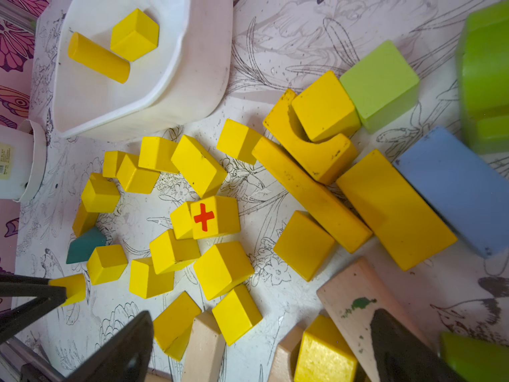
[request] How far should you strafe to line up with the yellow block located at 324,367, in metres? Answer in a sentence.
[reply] Centering the tool tip on the yellow block located at 324,367 calls for a sideways translation of 0.035 metres right.
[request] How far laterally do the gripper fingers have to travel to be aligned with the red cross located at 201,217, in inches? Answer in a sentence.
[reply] I need to move sideways to line up with the red cross located at 201,217, and the move is 1.9 inches left.
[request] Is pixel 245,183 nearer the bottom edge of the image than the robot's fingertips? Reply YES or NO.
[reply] NO.
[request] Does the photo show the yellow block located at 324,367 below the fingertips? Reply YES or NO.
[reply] YES.
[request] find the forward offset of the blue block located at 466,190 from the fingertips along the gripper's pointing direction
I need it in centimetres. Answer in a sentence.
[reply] The forward offset of the blue block located at 466,190 from the gripper's fingertips along the gripper's pointing direction is 3.9 centimetres.
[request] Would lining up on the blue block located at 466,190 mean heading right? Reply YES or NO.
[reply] YES
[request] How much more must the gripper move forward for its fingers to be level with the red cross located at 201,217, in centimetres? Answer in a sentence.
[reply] Along where the gripper points, the separation between its tips and the red cross located at 201,217 is 9.3 centimetres.
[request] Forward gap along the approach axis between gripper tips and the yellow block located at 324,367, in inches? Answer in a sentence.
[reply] Looking down the gripper's axis, the fingertips are behind the yellow block located at 324,367 by 0.4 inches.
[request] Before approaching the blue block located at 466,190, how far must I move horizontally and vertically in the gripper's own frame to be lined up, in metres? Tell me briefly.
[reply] It's 0.101 metres right and 0.040 metres up.
